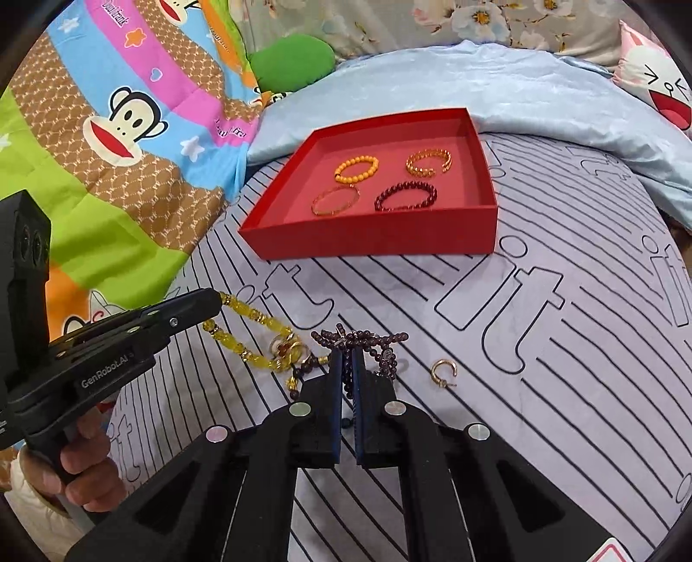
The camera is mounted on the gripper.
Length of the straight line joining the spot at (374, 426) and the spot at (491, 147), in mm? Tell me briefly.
The distance from the spot at (374, 426) to the spot at (491, 147) is 362 mm.
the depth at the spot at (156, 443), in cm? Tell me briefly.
The spot at (156, 443) lies at roughly 19.8 cm from the camera.
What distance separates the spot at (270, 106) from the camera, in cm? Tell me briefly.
The distance from the camera to the spot at (270, 106) is 71.6 cm.
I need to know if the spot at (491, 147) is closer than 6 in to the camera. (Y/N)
N
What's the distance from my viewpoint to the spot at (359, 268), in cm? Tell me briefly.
In this image, the depth of the spot at (359, 268) is roughly 23.7 cm.
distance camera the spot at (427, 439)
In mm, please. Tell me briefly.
The distance between the lens and the spot at (427, 439) is 63 mm.
